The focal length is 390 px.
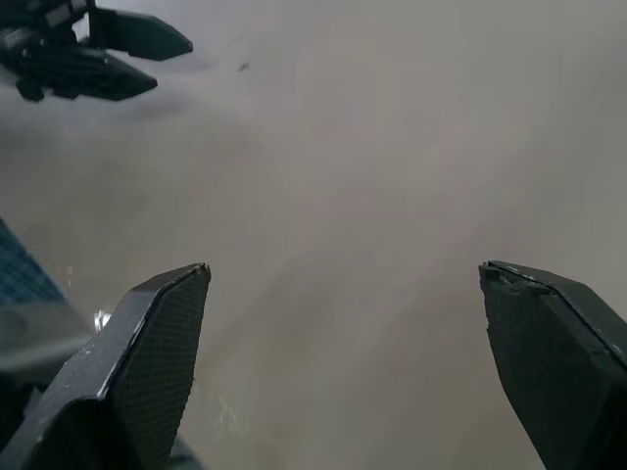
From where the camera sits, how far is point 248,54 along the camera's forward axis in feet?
0.94

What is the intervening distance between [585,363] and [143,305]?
0.249ft

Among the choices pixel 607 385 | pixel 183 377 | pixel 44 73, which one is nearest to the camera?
pixel 607 385

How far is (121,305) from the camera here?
0.07 meters

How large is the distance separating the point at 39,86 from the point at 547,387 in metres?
0.30

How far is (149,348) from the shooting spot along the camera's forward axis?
0.214ft

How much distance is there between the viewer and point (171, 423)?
2.86 inches

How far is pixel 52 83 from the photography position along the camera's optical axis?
0.24 metres

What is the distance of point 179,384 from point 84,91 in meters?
0.23

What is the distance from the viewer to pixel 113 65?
0.745ft

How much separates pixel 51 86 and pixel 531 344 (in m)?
0.29

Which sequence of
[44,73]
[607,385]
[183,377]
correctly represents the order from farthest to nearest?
[44,73] > [183,377] > [607,385]

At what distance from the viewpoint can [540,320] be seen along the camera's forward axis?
7.2 centimetres

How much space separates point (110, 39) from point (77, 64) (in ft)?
0.19

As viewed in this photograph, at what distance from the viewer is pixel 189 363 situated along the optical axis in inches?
3.33

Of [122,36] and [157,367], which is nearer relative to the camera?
[157,367]

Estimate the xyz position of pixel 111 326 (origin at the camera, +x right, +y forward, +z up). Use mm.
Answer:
(-35, 67, -16)

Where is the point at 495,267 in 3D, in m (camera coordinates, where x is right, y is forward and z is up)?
(0.046, 0.094, -0.008)

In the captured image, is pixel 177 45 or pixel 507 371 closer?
pixel 507 371

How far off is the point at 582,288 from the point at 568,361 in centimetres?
1.6

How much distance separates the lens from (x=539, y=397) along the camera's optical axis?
7.2 centimetres

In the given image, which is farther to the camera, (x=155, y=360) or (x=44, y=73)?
(x=44, y=73)

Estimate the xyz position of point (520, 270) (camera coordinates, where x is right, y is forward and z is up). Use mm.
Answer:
(48, 86, -8)
